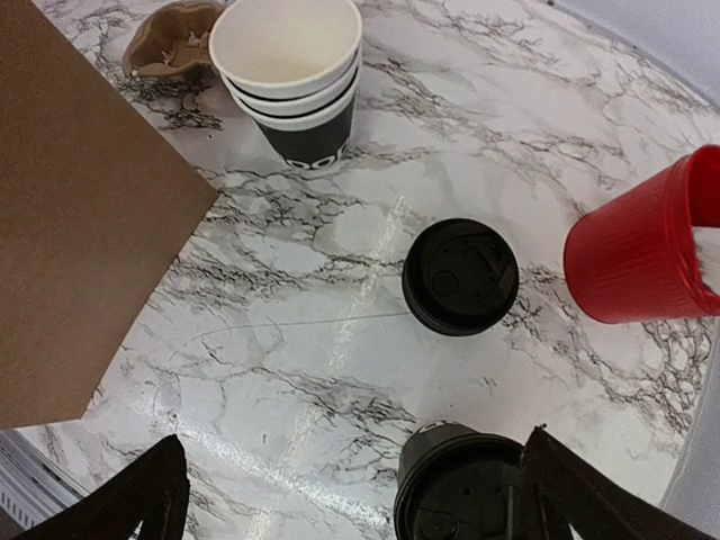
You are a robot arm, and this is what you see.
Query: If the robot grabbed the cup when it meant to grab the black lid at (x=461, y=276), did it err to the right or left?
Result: left
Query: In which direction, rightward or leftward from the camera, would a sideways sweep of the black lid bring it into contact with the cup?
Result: leftward
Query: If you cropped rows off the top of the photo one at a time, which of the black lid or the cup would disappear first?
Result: the cup
